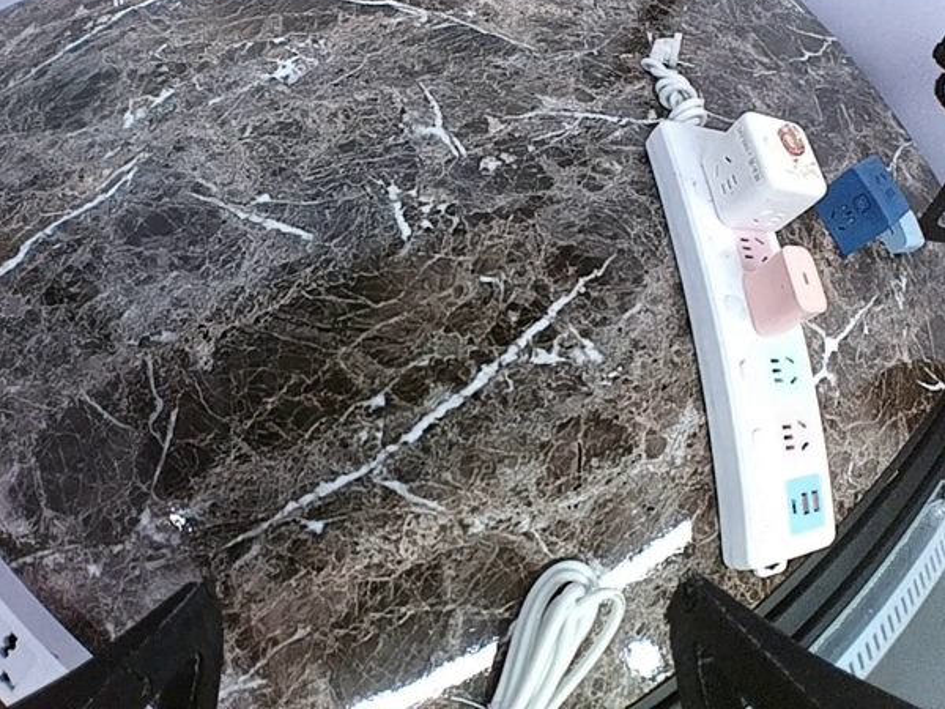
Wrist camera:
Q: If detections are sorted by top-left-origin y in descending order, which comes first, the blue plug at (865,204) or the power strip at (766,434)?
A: the power strip
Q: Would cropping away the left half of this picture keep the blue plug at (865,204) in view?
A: yes
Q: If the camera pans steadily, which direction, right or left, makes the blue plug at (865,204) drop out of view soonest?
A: left
